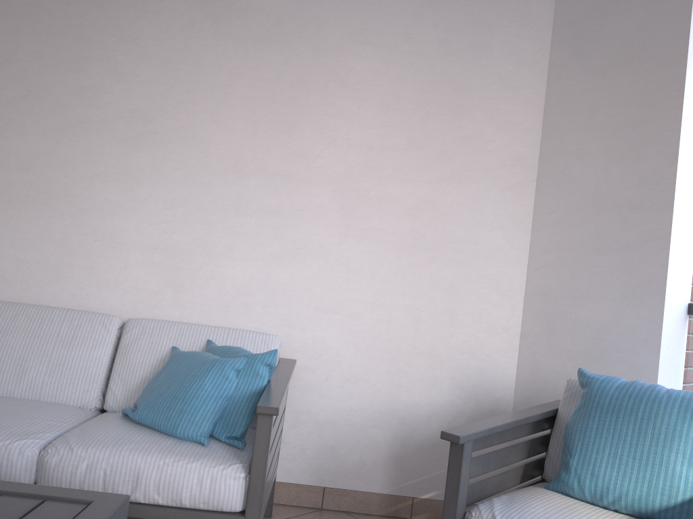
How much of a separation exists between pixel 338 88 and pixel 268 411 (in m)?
1.57

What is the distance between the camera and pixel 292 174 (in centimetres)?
274

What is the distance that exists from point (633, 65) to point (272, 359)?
1.92 meters

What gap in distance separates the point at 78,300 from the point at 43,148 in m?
0.71

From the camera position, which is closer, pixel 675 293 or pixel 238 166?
pixel 675 293

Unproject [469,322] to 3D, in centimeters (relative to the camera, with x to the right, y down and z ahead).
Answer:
(56, 29, 273)

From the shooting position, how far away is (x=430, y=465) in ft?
8.83

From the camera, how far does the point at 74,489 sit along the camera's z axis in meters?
1.32

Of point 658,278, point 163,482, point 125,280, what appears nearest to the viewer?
point 163,482

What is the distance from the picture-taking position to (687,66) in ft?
7.82

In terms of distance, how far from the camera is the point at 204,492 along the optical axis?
6.09 feet

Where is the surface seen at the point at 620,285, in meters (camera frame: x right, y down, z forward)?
(1.12, 0.11, 2.45)

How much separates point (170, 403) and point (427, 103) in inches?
67.5

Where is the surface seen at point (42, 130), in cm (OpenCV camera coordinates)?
(-138, -58, 272)

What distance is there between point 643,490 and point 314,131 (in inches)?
75.0

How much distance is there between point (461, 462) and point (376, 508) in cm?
104

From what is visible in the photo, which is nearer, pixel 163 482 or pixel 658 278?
pixel 163 482

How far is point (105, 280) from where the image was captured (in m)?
2.70

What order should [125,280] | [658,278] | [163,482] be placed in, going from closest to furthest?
[163,482] → [658,278] → [125,280]

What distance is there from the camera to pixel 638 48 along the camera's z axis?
2.52m

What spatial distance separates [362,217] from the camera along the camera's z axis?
2.74 meters

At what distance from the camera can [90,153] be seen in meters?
2.72
